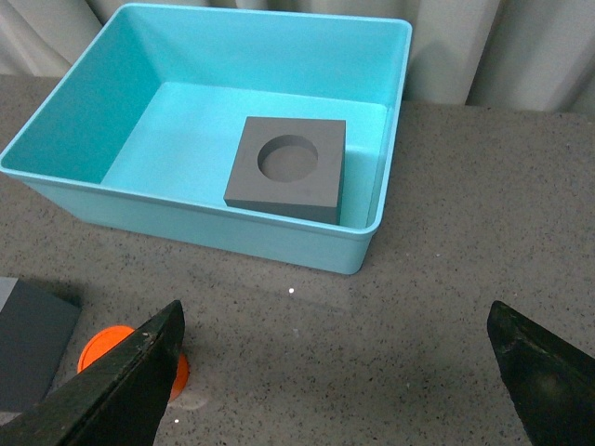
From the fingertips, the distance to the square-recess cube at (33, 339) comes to 30.0 centimeters.
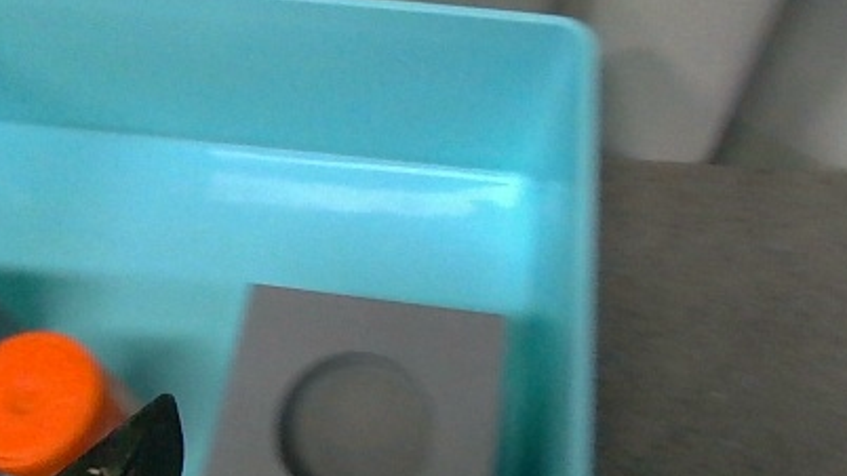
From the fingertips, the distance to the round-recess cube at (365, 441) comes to 18.2 centimeters.
